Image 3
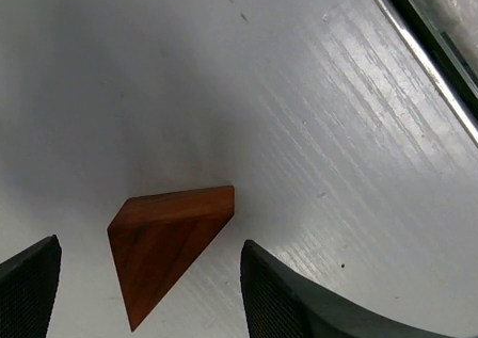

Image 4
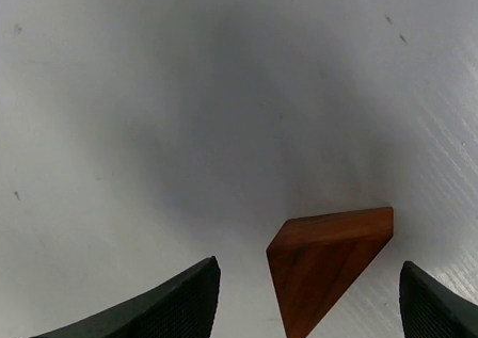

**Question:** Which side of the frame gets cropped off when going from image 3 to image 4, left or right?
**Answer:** Right

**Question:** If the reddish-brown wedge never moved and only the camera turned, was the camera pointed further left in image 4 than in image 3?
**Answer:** Yes

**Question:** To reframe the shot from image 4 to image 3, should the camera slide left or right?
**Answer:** Right

